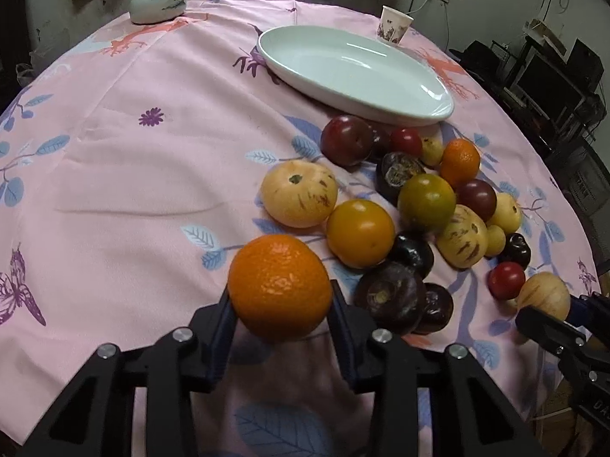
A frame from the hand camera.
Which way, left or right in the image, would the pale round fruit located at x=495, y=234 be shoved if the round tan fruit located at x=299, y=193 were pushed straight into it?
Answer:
Right.
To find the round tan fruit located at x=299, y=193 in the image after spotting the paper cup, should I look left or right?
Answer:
Left.
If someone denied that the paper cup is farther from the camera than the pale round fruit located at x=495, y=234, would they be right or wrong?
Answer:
Wrong.
